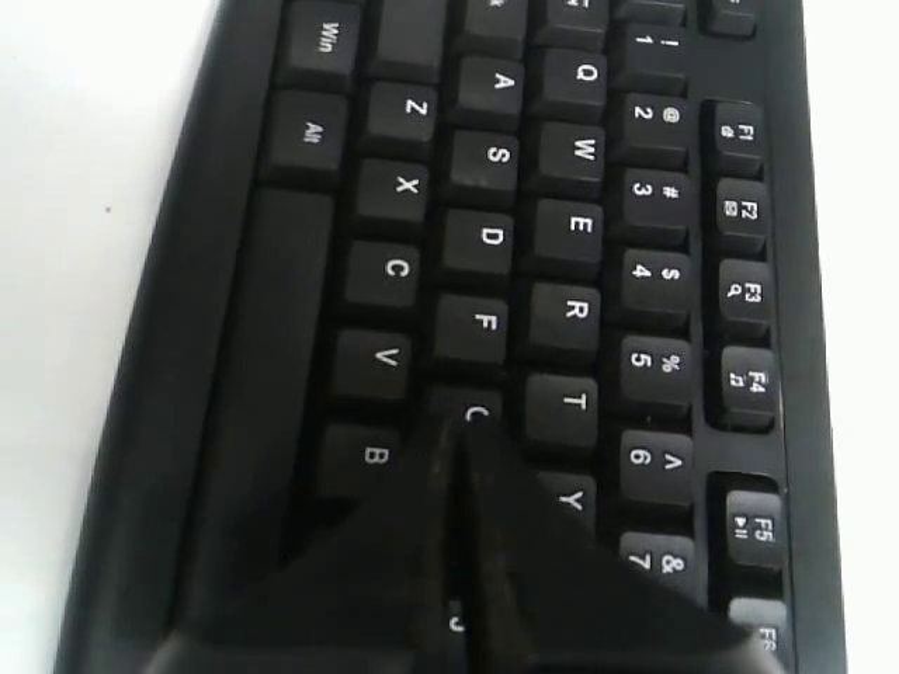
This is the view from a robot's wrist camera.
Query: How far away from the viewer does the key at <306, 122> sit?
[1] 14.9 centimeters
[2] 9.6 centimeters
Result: 1
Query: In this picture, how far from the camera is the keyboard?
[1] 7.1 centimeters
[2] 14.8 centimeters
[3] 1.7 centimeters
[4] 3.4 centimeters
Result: 2
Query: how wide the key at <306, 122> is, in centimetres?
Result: 1.7 centimeters
